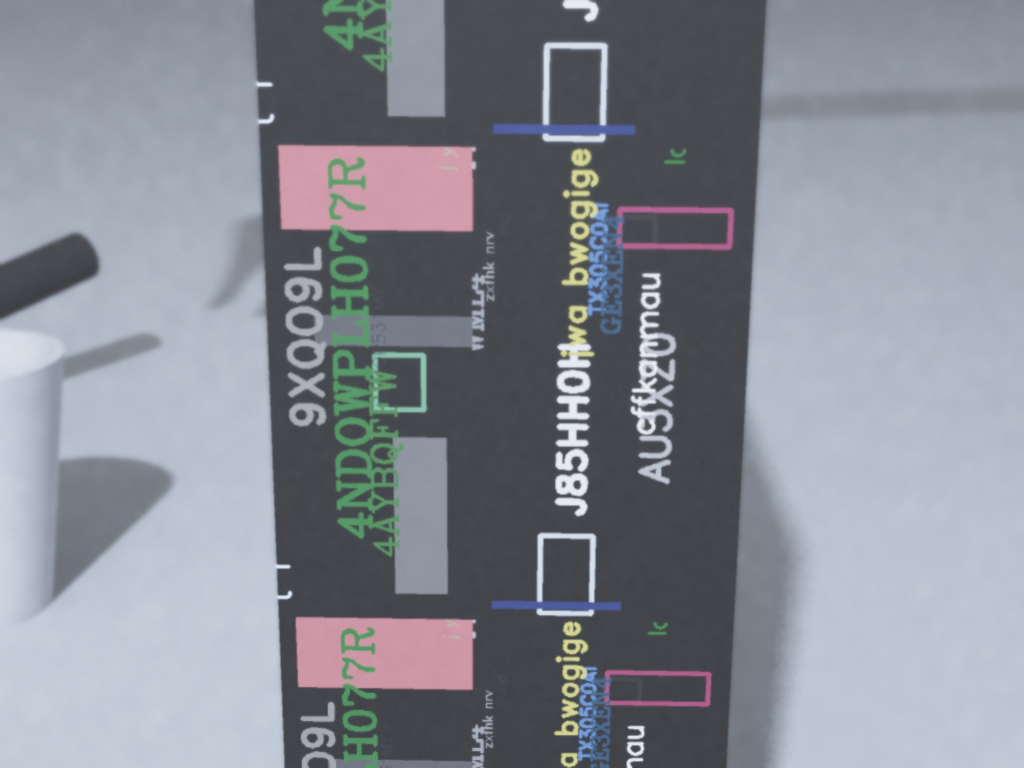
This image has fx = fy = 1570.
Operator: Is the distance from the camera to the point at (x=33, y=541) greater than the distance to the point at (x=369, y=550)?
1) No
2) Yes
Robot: 2
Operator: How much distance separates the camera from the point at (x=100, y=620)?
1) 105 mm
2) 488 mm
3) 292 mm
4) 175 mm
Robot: 2
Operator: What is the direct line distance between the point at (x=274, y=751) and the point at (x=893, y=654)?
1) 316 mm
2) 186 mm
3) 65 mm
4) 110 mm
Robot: 2
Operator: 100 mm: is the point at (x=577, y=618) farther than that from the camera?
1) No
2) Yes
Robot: 2
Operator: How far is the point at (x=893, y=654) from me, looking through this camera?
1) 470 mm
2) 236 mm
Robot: 1
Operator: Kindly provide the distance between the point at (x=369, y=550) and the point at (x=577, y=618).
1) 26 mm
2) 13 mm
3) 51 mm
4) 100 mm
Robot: 1
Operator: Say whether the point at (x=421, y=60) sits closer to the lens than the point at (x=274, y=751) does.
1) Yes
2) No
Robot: 1
